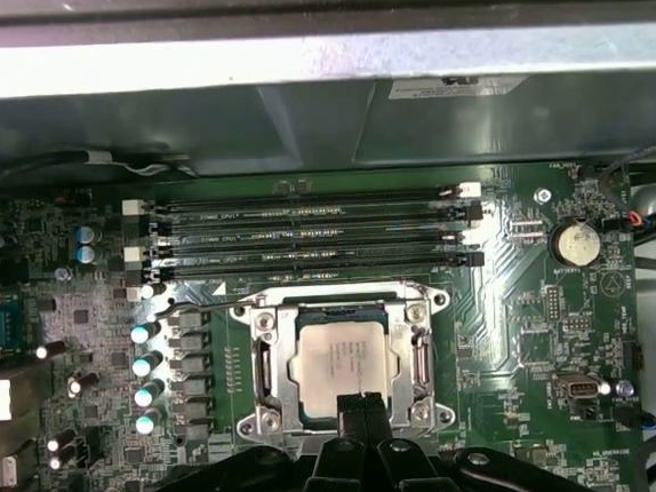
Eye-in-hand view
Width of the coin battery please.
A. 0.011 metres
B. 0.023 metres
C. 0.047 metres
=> B. 0.023 metres
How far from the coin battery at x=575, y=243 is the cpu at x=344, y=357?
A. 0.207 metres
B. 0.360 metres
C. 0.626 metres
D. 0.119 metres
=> D. 0.119 metres
